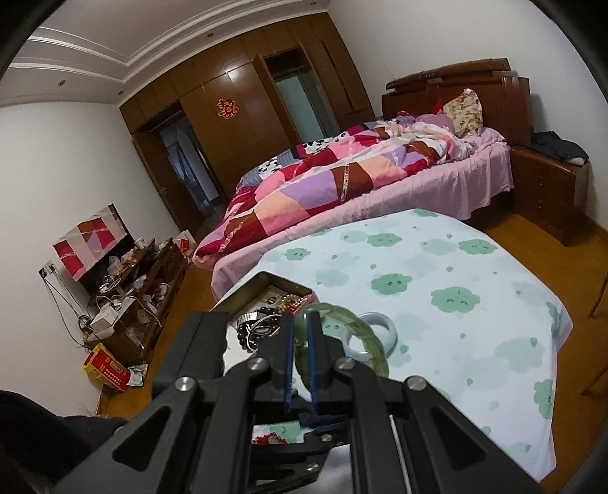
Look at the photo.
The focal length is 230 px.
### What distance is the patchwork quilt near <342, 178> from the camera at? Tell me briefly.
Approximately 103.1cm.

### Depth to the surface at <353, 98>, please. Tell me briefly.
That's 279.8cm.

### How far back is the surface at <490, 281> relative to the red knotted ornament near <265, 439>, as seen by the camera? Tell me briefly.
3.5cm behind.

